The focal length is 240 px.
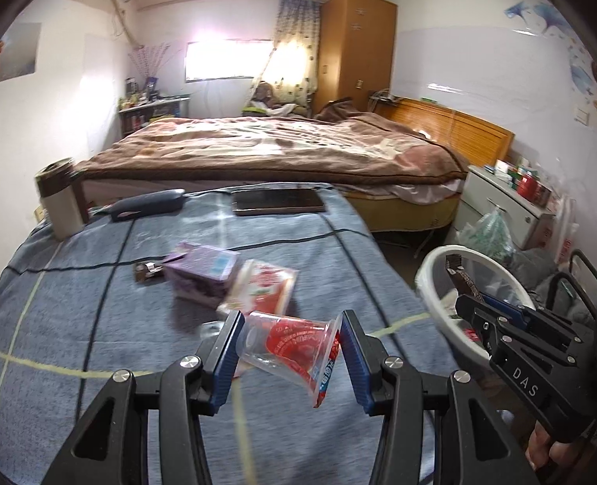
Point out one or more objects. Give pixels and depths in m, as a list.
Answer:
- red label (294, 350): 0.092 m

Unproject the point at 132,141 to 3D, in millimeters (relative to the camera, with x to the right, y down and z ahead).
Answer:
(-844, -533, 939)

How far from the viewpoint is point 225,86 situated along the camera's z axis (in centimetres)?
221.2

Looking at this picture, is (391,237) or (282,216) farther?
(391,237)

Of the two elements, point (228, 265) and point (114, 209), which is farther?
point (114, 209)

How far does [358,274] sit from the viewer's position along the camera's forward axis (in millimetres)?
277

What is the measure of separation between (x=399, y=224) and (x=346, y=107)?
1.534 m

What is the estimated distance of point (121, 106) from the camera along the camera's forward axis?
164.2 centimetres

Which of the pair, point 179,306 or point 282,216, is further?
point 282,216

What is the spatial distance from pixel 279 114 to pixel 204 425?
2535 mm

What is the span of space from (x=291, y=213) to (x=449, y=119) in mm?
1509

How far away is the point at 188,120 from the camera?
5.273ft

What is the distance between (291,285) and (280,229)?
139 mm

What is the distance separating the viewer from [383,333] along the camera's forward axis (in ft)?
0.708

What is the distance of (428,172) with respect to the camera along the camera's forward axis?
35.33 inches

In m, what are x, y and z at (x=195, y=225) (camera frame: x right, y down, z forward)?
(-0.151, -0.026, 0.333)

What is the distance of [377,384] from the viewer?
0.065m

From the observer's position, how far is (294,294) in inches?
9.73
